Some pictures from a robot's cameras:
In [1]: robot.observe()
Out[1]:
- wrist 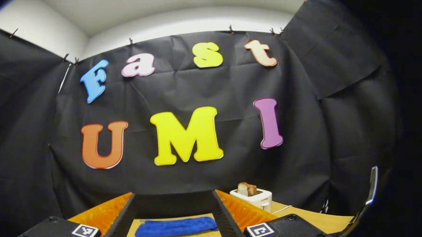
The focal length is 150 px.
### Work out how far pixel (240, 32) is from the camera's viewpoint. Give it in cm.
100.8 centimetres or so.

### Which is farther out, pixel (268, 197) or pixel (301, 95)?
Pixel (301, 95).

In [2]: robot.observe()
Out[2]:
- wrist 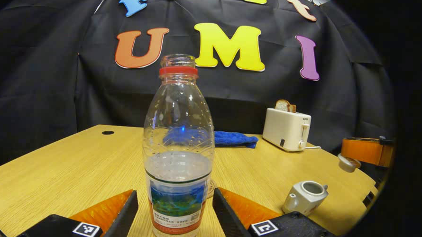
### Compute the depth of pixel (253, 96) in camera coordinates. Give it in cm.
Somewhere near 65.6 centimetres.

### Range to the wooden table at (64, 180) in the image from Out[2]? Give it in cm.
Somewhere near 16.6 centimetres.

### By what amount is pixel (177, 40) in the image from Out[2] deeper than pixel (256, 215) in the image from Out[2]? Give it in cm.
53.0 centimetres farther.

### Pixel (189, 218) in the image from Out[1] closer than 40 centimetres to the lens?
nope

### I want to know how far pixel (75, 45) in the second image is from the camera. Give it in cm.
Around 49.6 centimetres.

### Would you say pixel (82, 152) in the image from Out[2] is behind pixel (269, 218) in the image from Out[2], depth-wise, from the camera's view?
yep

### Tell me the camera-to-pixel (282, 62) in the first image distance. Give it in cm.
Somewhere near 92.1 centimetres.

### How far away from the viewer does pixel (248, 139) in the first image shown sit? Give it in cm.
72.1 centimetres.

